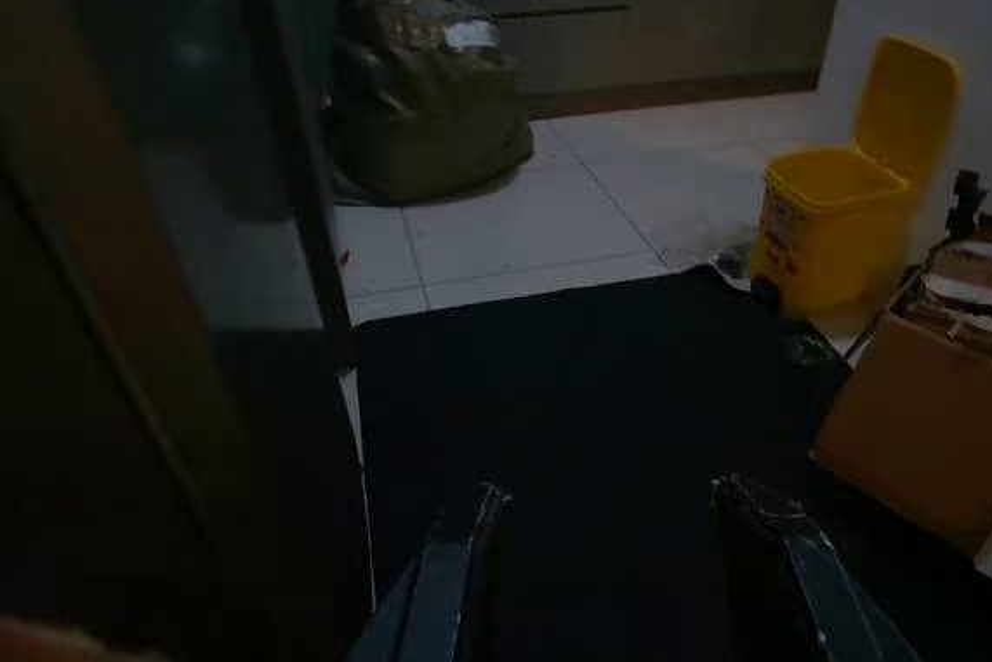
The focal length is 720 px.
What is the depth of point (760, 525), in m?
0.087
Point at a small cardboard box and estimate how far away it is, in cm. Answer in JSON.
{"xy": [935, 428], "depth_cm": 91.9}
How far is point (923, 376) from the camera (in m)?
0.921
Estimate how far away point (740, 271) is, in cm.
152.3
